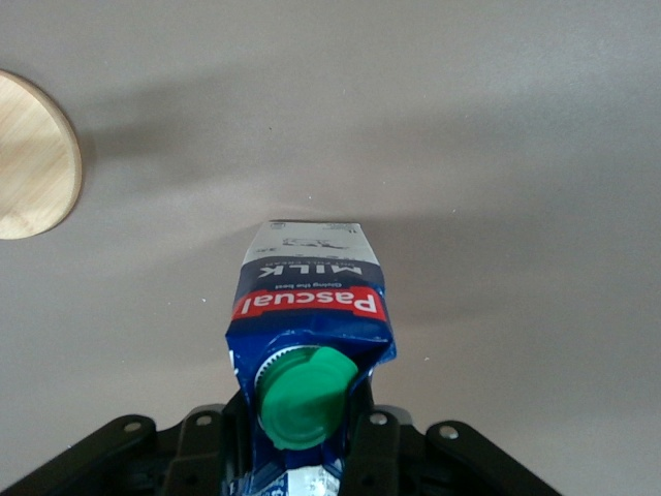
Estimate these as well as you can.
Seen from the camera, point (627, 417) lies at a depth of 35 cm.
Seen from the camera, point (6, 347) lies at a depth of 34 cm.
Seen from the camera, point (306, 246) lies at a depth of 20 cm.
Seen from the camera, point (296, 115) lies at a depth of 29 cm.
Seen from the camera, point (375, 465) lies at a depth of 9 cm.
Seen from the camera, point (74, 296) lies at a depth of 33 cm.
